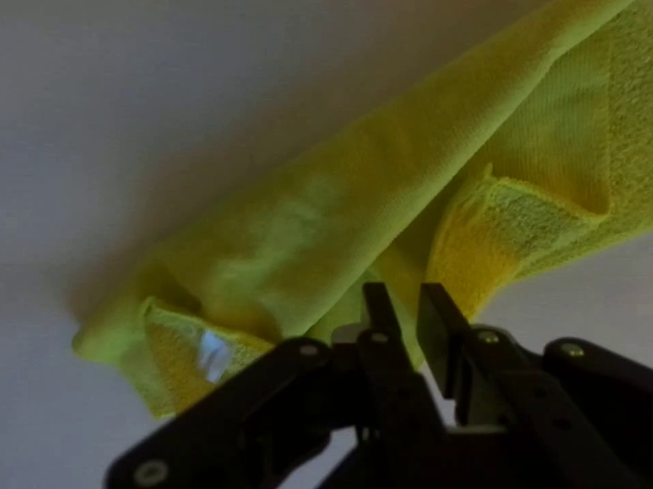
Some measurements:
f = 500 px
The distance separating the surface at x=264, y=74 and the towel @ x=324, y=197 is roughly 65 mm.
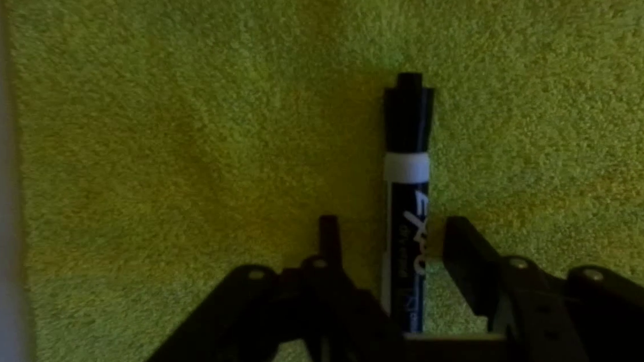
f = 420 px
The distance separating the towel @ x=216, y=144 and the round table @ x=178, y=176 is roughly 22 mm.
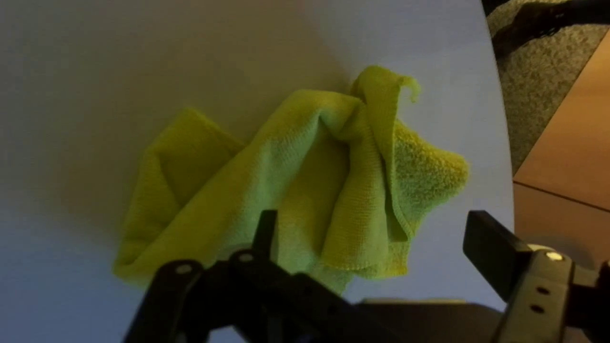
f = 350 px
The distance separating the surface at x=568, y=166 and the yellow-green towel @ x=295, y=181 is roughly 1658 mm.
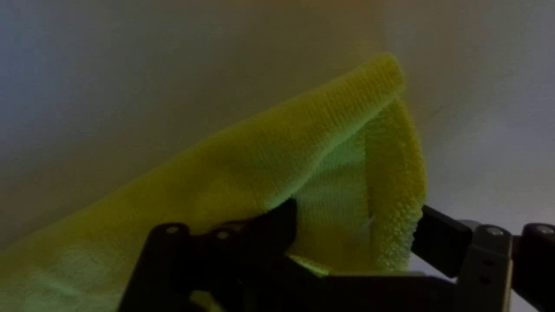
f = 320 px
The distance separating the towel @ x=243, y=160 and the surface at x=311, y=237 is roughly 53 mm.
